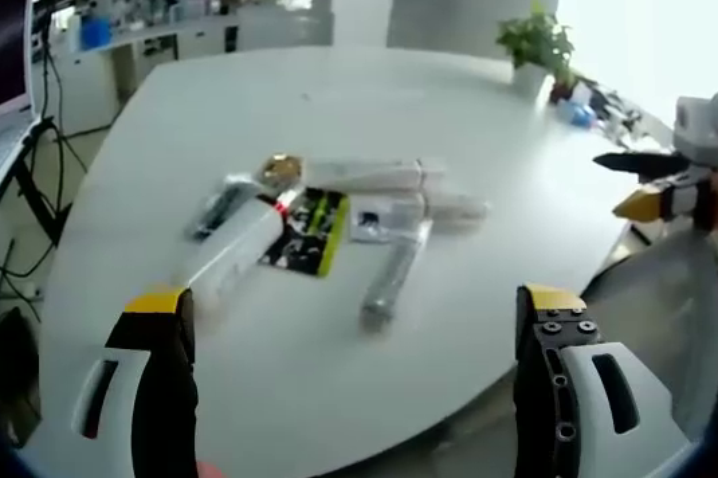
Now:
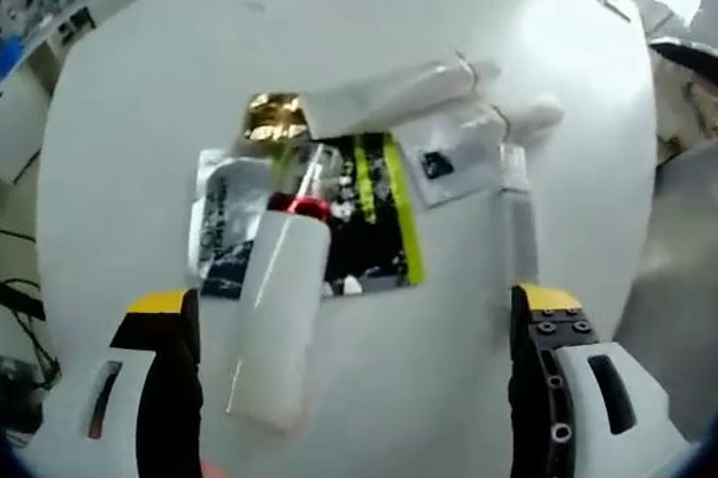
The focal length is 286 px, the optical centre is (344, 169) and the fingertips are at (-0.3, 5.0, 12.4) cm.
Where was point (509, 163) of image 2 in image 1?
[417, 227]
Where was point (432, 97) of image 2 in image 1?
[389, 183]
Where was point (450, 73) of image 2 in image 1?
[405, 170]
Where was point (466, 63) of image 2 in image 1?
[420, 166]
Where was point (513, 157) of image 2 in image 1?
[421, 224]
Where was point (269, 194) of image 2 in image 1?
[257, 194]
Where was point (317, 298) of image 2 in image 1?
[256, 258]
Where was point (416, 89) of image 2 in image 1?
[379, 175]
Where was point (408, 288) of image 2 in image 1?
[315, 277]
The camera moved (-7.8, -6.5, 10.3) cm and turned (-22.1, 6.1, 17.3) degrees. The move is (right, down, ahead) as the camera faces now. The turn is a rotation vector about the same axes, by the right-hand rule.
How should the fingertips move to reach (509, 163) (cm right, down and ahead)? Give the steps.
Same point in image 1: (417, 227)
Lens distortion: too large to triangulate
Depth: about 18.0 cm
Right of the camera: about 11.8 cm
Down from the camera: about -0.4 cm
From the fingertips = (right, down, depth) - fingertips = (11.8, -0.4, 18.0) - (-0.3, 5.0, 12.4) = (12.1, -5.4, 5.6) cm
Would the fingertips close on that exact spot? no
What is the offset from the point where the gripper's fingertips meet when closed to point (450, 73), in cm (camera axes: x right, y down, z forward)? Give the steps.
Same point in image 1: (405, 170)
Lens distortion: too large to triangulate
Depth: about 22.9 cm
Right of the camera: about 9.3 cm
Down from the camera: about -8.5 cm
From the fingertips = (right, down, depth) - fingertips = (9.3, -8.5, 22.9) - (-0.3, 5.0, 12.4) = (9.6, -13.5, 10.5) cm
Would the fingertips close on that exact spot? no
